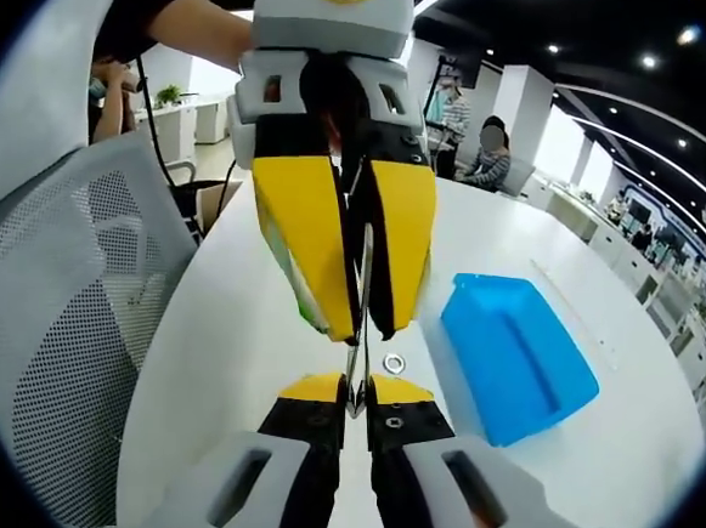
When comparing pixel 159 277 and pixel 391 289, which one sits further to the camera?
pixel 159 277

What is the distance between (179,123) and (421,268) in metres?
3.541

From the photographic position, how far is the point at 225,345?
182 millimetres

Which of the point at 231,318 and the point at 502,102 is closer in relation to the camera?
the point at 231,318

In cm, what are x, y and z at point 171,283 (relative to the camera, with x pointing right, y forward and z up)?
(-20.1, 23.3, -2.3)

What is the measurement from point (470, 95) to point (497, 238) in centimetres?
457.1

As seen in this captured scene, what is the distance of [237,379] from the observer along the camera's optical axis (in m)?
0.162

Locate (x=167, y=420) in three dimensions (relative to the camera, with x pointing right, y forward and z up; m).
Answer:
(-0.128, 0.116, -0.108)

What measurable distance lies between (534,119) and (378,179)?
4815 mm

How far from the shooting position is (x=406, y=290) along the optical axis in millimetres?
60

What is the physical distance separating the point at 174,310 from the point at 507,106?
4.817 metres

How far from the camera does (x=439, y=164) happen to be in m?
2.337

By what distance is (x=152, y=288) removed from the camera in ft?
0.678

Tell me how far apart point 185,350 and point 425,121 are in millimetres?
1974

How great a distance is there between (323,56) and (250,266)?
8.77 inches

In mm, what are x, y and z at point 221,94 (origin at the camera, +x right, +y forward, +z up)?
(-2343, 3364, 2984)

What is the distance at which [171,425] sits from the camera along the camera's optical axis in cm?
11.5

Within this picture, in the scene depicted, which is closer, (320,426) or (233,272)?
(320,426)

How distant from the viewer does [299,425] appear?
2.64 inches

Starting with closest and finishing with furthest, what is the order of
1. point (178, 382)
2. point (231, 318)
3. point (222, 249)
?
1. point (178, 382)
2. point (231, 318)
3. point (222, 249)

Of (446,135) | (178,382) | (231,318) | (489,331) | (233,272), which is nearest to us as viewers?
(178,382)

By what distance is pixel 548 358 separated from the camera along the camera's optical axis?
20.4cm

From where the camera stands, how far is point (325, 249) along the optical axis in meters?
0.057
